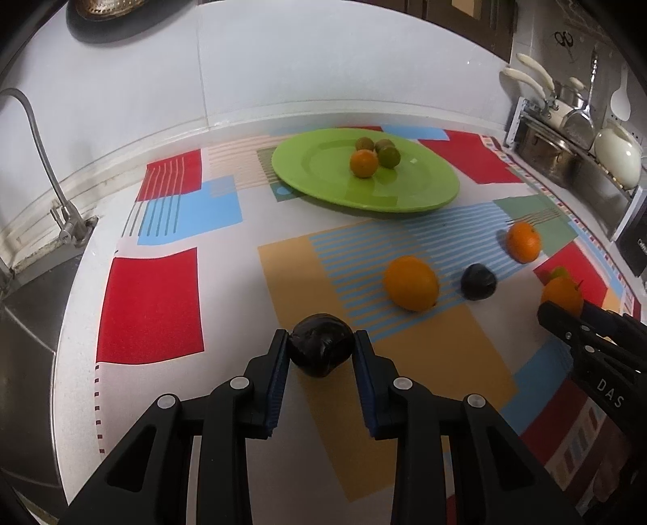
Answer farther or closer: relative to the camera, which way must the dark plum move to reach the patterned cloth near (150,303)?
farther
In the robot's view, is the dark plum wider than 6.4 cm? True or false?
false
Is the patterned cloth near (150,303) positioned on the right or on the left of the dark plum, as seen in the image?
left
